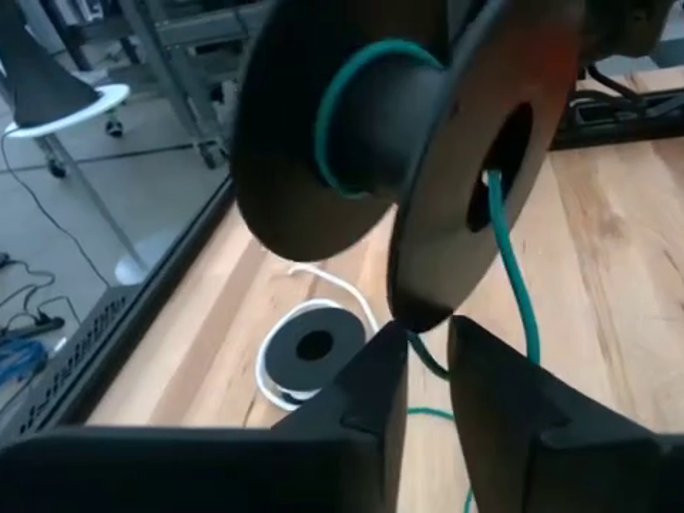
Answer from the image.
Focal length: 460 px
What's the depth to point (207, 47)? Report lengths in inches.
93 in
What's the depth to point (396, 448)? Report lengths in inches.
3 in
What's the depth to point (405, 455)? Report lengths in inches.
10 in
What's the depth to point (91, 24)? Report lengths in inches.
122 in
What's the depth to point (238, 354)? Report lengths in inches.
14 in
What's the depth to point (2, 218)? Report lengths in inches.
107 in
